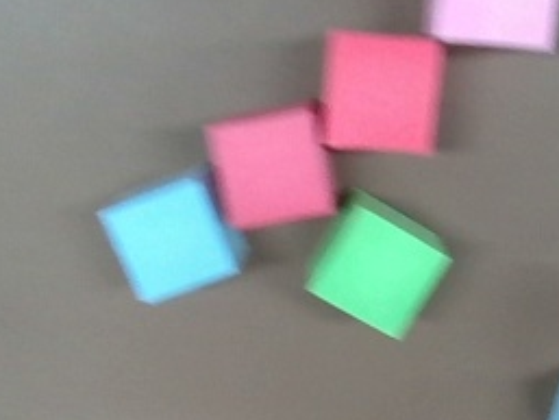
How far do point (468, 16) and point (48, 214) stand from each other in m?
0.292

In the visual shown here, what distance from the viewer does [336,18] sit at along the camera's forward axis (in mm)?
532

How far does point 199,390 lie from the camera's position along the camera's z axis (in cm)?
58.8

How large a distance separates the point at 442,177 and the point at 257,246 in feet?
0.423

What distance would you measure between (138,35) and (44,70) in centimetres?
6.3

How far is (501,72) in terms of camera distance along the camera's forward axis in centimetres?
53.1

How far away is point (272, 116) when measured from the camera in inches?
19.28

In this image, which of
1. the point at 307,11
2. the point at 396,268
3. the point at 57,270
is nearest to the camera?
the point at 396,268

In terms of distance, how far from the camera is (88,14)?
54.1cm

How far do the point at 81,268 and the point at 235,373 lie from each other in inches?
4.94

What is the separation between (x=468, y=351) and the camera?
57.0 centimetres

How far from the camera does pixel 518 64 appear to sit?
0.530 m

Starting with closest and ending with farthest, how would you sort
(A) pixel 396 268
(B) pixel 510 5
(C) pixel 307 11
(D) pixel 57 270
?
(B) pixel 510 5
(A) pixel 396 268
(C) pixel 307 11
(D) pixel 57 270

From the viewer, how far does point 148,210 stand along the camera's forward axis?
0.503 m

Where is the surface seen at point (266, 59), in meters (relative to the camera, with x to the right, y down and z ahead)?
(-0.007, -0.090, 0.539)

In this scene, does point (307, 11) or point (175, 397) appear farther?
point (175, 397)

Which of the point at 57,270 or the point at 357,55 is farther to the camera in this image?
the point at 57,270

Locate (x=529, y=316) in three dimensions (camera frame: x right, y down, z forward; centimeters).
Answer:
(17.1, 7.2, 56.2)

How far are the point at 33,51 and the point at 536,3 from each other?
30.0cm

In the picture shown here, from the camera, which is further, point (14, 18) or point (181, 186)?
point (14, 18)

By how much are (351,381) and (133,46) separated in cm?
26.1

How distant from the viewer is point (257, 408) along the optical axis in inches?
23.14

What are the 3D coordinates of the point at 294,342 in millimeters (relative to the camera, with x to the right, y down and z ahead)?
(11, 92, 576)
